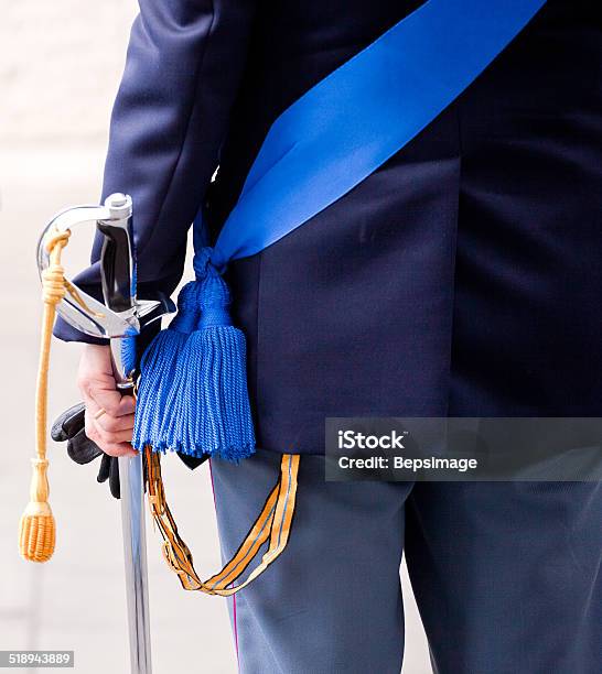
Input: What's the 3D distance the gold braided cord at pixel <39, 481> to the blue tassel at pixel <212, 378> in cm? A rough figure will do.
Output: Roughly 19 centimeters.
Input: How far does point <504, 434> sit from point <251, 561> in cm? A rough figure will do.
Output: Roughly 29 centimeters.
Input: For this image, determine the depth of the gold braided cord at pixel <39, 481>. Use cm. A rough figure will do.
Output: Roughly 161 centimeters.
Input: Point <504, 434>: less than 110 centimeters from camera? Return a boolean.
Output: False
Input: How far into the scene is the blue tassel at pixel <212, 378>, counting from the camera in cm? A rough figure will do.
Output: Roughly 163 centimeters.
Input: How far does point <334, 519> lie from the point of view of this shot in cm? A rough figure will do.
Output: Roughly 166 centimeters.
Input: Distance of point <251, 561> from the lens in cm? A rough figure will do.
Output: Roughly 170 centimeters.
